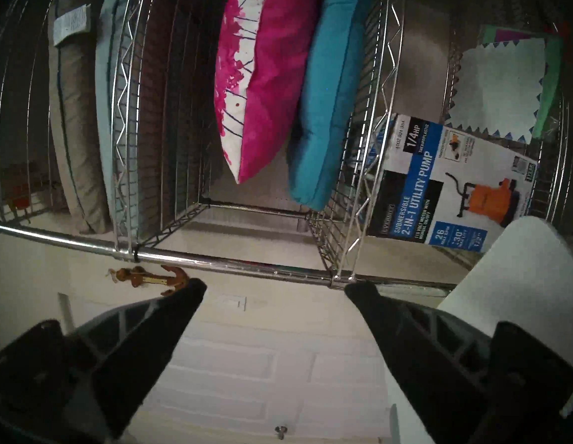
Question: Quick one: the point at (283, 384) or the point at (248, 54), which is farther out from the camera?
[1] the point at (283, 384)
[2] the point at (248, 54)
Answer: 1

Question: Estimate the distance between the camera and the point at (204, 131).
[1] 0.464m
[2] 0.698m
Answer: 2

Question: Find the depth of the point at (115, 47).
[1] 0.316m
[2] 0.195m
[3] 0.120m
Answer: 1

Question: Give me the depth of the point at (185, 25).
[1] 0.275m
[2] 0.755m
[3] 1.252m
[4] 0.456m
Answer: 4

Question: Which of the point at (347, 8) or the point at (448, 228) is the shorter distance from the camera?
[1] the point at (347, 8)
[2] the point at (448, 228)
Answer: 1

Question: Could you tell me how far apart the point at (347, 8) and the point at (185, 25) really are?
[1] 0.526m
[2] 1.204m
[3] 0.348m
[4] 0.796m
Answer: 3

